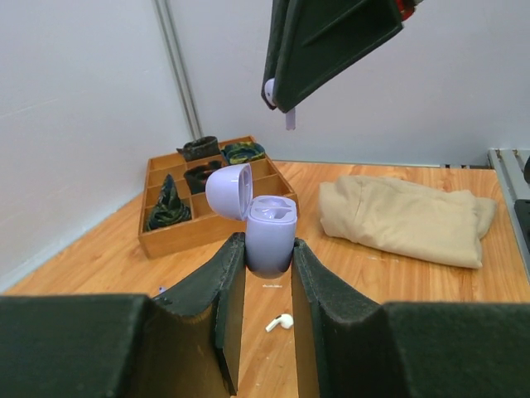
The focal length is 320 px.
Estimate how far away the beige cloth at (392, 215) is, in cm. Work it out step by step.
Actual span ≈ 23.1 cm
Endpoints: (319, 203), (485, 232)
Span in pixels = √((485 - 319)² + (232 - 203)²) = 169 px
Depth = focal length × actual span / span in pixels = 320 × 23.1 / 169 = 43.7 cm
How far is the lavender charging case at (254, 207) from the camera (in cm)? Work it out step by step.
Actual span ≈ 4.8 cm
Endpoints: (228, 166), (289, 263)
Span in pixels = √((289 - 228)² + (263 - 166)²) = 115 px
Depth = focal length × actual span / span in pixels = 320 × 4.8 / 115 = 13.4 cm
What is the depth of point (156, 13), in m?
0.773
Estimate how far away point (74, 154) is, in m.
0.625
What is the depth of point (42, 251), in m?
0.584
